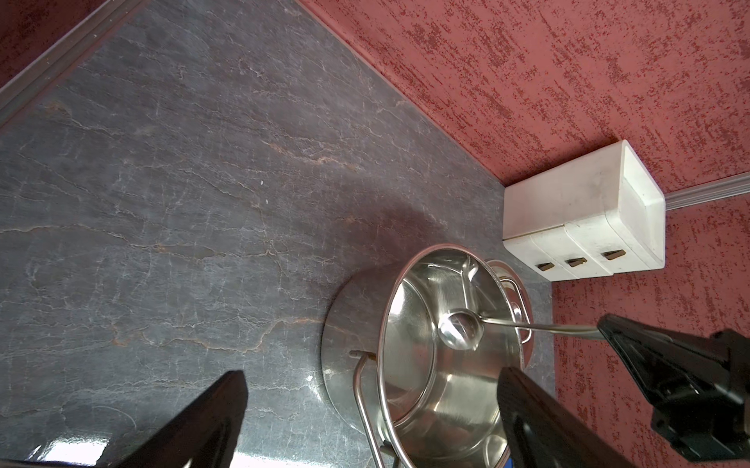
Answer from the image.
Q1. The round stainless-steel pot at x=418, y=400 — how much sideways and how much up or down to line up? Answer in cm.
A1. right by 8.1, down by 36.8

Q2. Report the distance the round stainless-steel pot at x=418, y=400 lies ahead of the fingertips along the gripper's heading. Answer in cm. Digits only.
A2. 22.5

